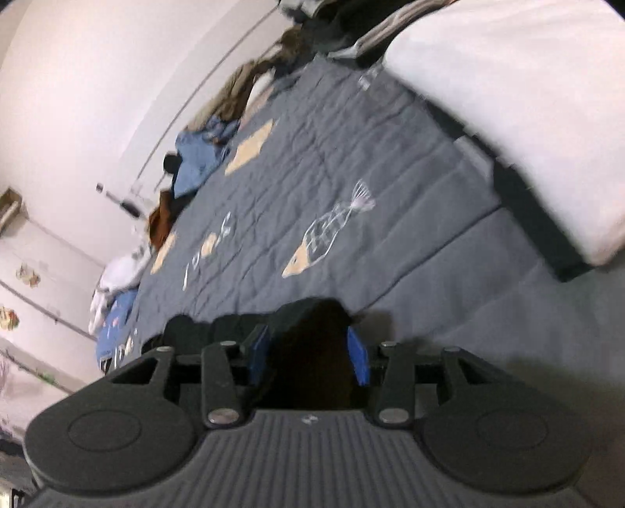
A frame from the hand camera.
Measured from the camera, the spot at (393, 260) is 219 mm away.
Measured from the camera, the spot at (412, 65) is 228 mm away.
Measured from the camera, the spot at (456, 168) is 213 mm away.
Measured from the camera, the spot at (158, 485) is 34 mm away.
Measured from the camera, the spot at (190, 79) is 1360 mm away.
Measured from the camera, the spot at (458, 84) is 177 mm away.
